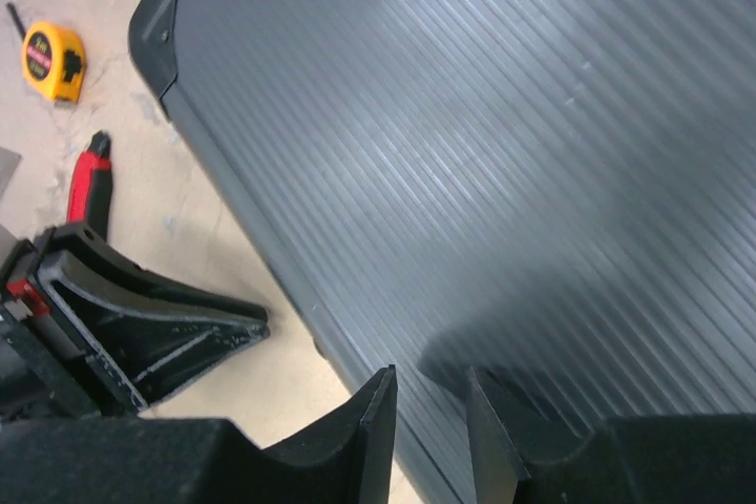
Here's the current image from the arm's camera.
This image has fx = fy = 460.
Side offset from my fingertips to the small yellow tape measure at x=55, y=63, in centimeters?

31 centimeters left, roughly.

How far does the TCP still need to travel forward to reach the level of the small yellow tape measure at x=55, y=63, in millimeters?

Approx. 303 millimeters.

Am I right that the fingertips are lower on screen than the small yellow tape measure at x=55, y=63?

Yes.

